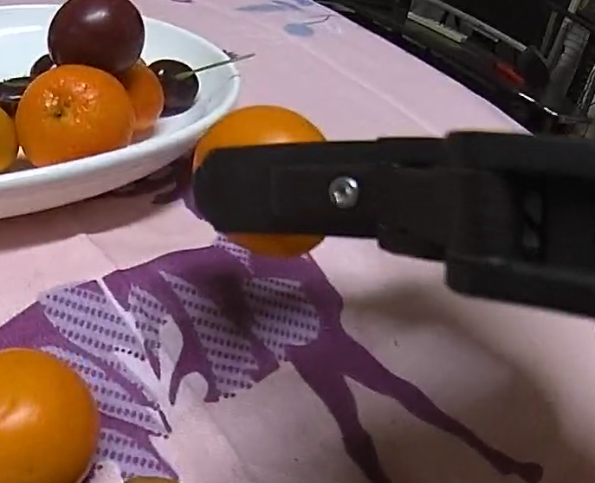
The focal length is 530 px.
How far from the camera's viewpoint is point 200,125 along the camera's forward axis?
0.199 m

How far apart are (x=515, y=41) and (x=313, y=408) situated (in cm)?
144.9

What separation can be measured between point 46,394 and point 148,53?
0.271 metres

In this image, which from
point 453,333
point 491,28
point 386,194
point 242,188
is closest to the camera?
point 386,194

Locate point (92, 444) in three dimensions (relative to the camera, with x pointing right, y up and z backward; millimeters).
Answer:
(-44, -44, -103)

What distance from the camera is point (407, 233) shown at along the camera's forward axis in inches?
3.15

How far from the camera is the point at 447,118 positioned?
0.386 m

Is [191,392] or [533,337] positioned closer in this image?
[191,392]

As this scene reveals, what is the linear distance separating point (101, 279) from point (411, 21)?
3.846 feet

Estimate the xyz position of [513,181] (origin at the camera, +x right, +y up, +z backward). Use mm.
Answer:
(25, 8, -58)

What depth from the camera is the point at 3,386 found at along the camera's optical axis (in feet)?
0.314

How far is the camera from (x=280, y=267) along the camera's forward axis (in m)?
0.197

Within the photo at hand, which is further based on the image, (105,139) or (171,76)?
(171,76)

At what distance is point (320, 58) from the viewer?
409mm

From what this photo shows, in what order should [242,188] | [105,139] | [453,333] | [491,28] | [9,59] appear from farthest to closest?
1. [491,28]
2. [9,59]
3. [453,333]
4. [105,139]
5. [242,188]

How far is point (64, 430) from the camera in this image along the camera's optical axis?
3.83 inches

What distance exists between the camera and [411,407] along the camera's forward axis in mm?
169

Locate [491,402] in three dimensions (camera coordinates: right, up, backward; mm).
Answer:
(74, -54, -182)

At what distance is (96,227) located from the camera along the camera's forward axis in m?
0.189

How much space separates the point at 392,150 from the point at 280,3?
1.602ft

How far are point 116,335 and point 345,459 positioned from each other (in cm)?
7.8

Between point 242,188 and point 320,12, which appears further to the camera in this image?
point 320,12

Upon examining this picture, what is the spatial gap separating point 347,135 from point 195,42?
0.103 meters
